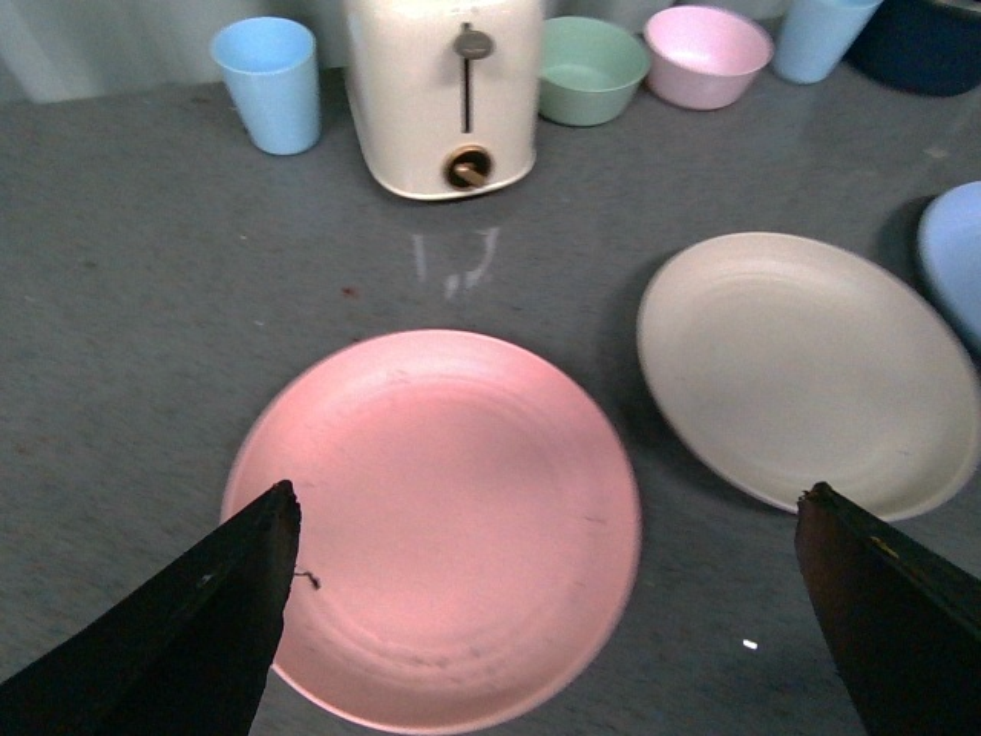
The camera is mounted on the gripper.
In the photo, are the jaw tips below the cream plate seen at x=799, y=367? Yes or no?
Yes.
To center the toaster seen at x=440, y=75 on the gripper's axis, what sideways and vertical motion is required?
Left by 3.9 centimetres, then up by 4.1 centimetres.
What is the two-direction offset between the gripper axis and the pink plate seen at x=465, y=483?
Left by 2.3 centimetres, then down by 17.0 centimetres.
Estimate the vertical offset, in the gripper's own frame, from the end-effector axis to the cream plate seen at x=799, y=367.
Down by 13.3 centimetres.
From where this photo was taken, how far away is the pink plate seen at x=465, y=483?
~36.7 centimetres.
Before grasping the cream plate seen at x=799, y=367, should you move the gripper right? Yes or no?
Yes.
